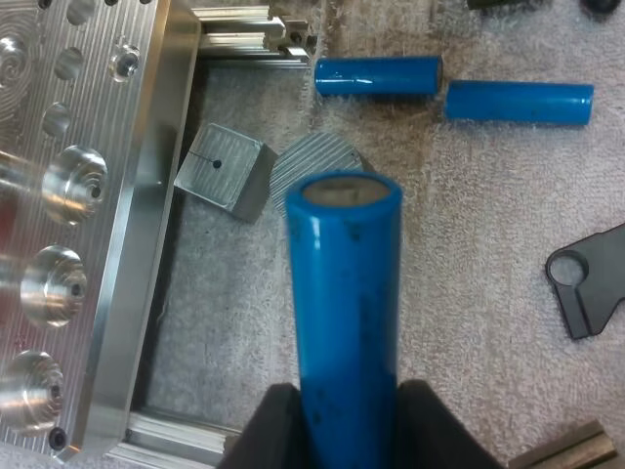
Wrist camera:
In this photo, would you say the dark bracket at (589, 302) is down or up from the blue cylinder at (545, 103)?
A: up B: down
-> B: down
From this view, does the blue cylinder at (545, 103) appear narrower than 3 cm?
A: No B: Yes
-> B: Yes
